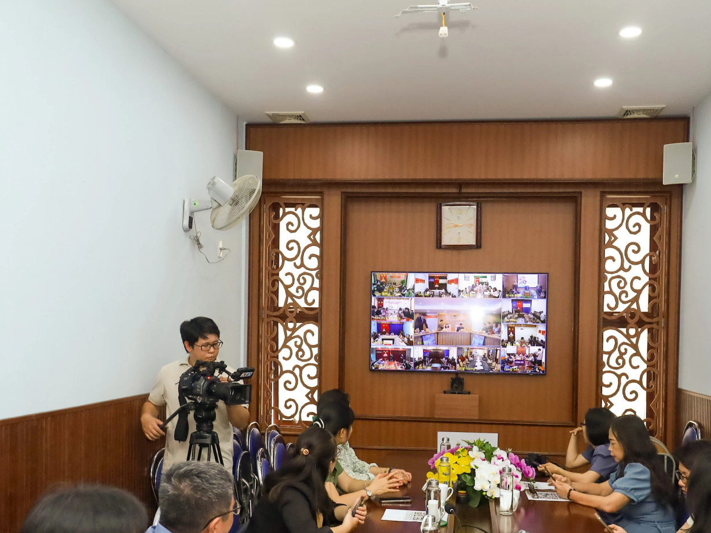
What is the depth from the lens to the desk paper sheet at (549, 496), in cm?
351.2
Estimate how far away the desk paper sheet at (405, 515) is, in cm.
304.1
